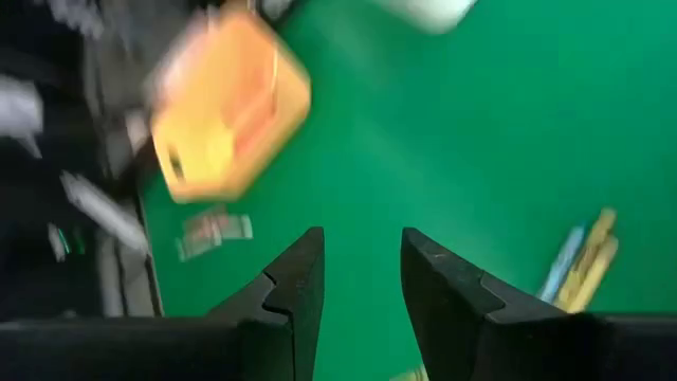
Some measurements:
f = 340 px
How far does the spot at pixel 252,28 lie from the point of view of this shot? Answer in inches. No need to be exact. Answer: About 16 in
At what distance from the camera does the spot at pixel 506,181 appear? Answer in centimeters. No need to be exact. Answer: About 27 cm
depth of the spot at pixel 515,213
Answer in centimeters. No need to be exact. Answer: About 26 cm
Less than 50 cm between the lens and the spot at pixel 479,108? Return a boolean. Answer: True
